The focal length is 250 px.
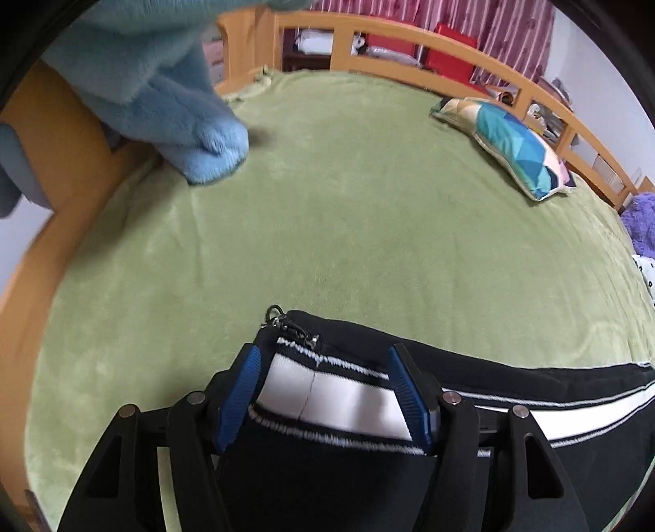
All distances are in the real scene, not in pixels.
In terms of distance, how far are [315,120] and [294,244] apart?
0.314 metres

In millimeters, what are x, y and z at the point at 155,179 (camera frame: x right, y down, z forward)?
(-219, -138, 255)

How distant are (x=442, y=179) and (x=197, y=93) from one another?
0.360 m

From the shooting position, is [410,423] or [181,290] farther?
[181,290]

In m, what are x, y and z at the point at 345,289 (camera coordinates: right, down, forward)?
(0.017, 0.004, 0.199)

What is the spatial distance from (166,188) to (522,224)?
19.81 inches

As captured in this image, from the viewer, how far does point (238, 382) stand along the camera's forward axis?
81 millimetres

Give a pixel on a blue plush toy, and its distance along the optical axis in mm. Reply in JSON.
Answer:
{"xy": [176, 102], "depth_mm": 196}

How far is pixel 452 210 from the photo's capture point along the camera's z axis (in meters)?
0.274

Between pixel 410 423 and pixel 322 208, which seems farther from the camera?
pixel 322 208

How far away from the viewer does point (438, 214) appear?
0.876ft

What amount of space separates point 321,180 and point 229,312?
189 mm

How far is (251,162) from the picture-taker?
11.42 inches

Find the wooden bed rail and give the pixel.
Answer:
[412,32]

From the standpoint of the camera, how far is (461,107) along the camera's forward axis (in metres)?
0.409

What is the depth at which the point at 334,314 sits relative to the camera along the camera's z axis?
0.186 meters

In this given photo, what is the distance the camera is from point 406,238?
23.8 cm

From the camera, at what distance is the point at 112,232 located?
0.205m

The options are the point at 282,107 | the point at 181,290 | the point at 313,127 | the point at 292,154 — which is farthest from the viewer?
the point at 282,107
